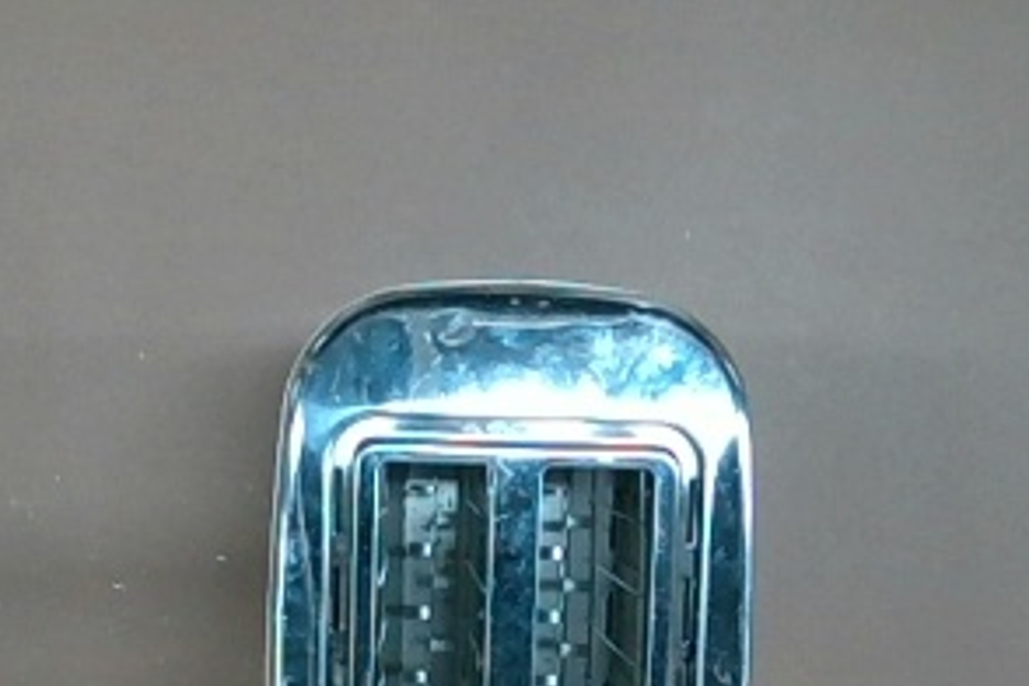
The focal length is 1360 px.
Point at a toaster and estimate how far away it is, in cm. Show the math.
Position in the image: (512, 680)
Endpoints: (271, 660), (747, 674)
Size in the image = √((747 - 271)² + (674 - 660)²) = 476 px
True size ≈ 15.2 cm
Distance from the camera = focal length × true size / size in the image = 1360 × 15.2 / 476 = 43.4 cm
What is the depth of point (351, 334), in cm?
42.8
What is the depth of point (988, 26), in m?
0.591
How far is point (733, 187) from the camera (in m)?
0.597
